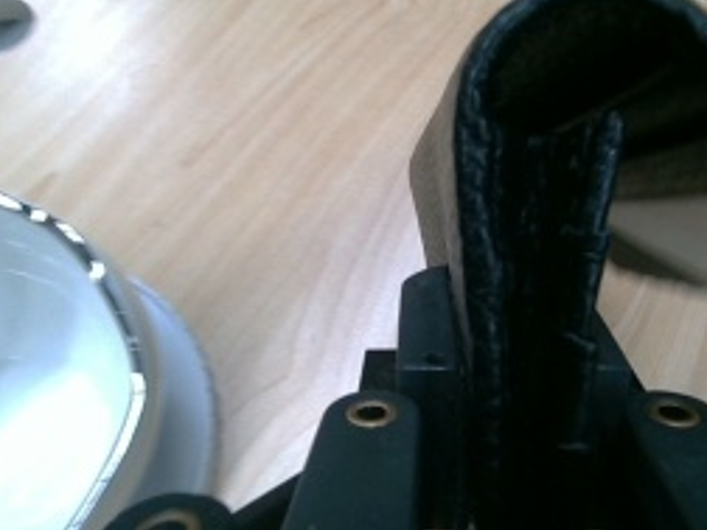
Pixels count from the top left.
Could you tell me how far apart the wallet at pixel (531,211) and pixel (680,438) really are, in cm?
3.2
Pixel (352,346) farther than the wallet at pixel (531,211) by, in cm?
20.0
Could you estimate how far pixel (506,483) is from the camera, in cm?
7.4
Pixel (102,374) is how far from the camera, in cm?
25.1
